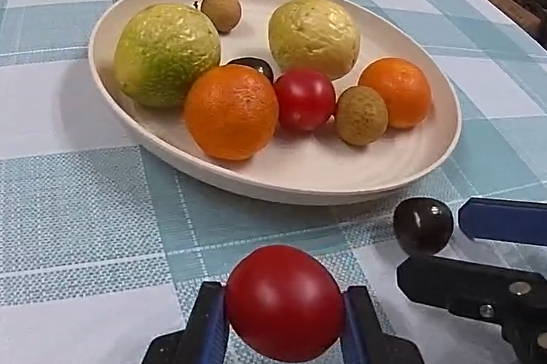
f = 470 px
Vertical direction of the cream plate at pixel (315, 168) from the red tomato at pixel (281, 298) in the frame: up
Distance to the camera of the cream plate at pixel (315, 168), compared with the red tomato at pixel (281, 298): farther.
